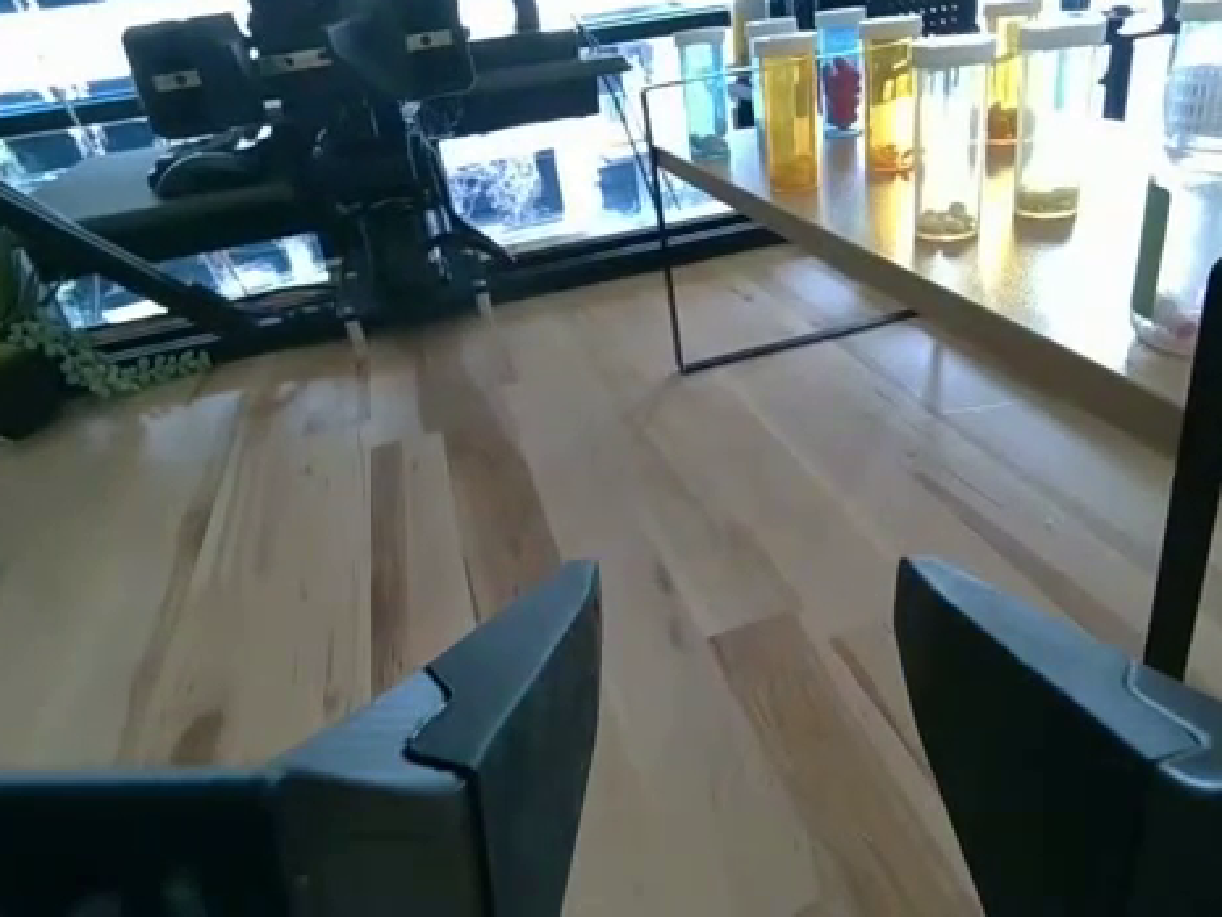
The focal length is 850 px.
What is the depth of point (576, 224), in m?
0.826
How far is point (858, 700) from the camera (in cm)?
30.5
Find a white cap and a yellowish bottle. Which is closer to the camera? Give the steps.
White cap: at (1076, 27), depth ≈ 26.5 cm
Yellowish bottle: at (784, 51), depth ≈ 33.7 cm
Compare the depths: 26.5 < 33.7
Closer: white cap
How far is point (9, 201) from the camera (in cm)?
59.0
